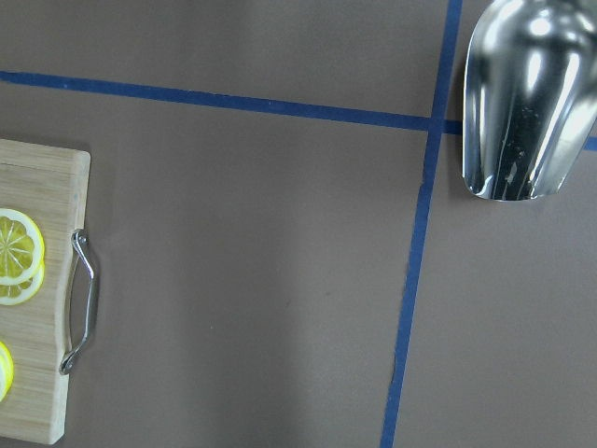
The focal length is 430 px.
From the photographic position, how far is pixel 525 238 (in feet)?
1.069

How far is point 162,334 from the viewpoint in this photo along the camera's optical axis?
0.351m

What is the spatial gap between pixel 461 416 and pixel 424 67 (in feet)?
0.891

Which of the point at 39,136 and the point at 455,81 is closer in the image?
the point at 455,81

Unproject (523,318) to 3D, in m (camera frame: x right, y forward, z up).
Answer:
(0.172, 0.331, -0.074)

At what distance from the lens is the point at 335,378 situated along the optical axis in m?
0.345

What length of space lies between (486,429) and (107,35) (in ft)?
1.403

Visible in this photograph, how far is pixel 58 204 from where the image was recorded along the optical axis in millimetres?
330

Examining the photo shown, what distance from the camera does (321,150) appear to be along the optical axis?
330 mm

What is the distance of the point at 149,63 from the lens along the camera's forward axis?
1.090ft

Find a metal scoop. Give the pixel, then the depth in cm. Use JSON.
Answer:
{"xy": [527, 104], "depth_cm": 29.4}

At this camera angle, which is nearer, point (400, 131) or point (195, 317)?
point (400, 131)

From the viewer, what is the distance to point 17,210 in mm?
330

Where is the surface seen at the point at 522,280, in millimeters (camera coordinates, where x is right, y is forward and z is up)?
(170, 329, -44)

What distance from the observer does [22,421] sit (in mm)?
348

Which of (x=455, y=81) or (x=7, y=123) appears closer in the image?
(x=455, y=81)

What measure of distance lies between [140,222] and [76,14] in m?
0.168

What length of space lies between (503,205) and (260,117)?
0.641 feet
